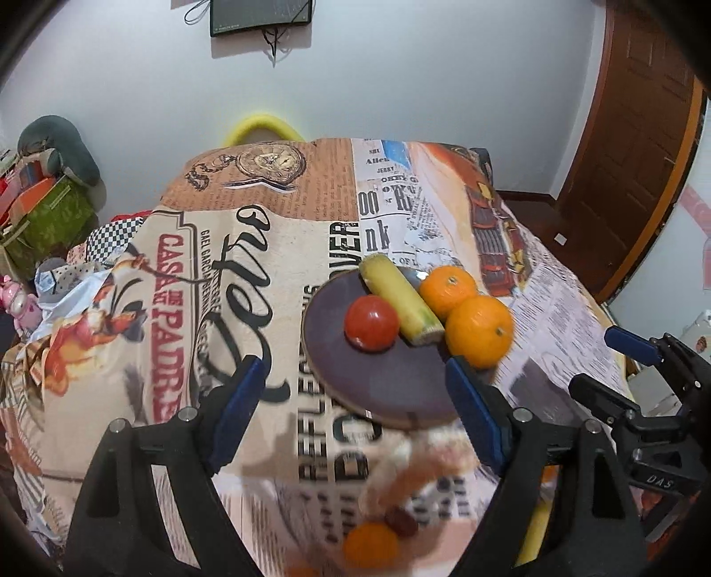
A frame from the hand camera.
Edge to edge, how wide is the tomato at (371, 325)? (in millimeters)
49 mm
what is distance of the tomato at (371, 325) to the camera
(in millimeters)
226 mm
